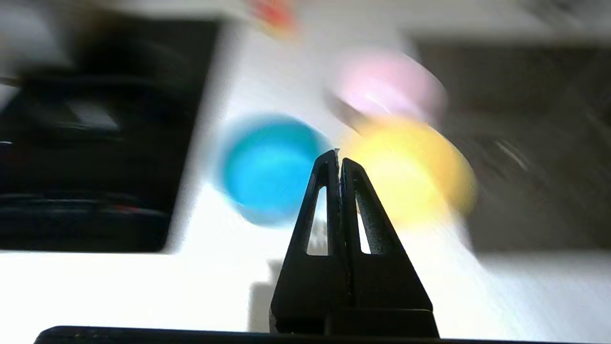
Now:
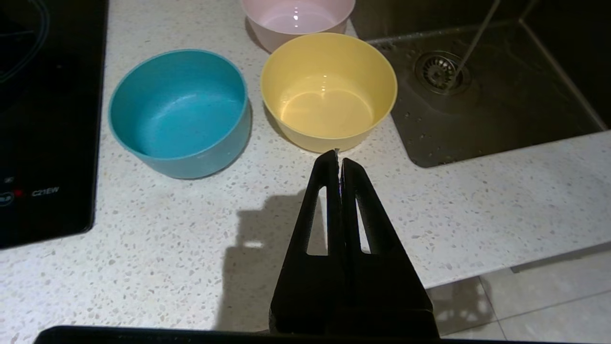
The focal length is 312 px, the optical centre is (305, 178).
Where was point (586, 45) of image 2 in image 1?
out of view
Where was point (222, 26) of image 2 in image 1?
[308, 93]
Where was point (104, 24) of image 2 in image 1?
[214, 78]
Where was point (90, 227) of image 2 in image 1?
[168, 248]
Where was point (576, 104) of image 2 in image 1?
out of view
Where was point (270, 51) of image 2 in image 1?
[346, 122]
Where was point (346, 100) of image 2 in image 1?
[410, 177]
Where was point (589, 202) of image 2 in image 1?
out of view
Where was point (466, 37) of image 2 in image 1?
[536, 136]
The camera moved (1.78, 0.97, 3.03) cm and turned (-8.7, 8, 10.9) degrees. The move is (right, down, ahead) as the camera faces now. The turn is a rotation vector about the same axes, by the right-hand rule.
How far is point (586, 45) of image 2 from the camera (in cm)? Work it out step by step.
In image 1: out of view, so can't triangulate
Depth by eye ≈ 33.6 cm
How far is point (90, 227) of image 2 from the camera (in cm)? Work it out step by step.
In image 1: (168, 248)
Lens distortion: small
Corrected for the turn = (168, 248) rotated by (8.7, -8, -10.9) degrees = (130, 233)
Parallax in x = 130 - 90 = 40 px
Pixels from centre = 130 - 305 = -175 px
Depth = (focal length · move right - pixels from centre · move ahead) / parallax = (312 · 1.78 - (-175) · 3.03) / 40 = (555.36 - (-530.25)) / 40 = 1085.61 / 40 = 27.1 cm
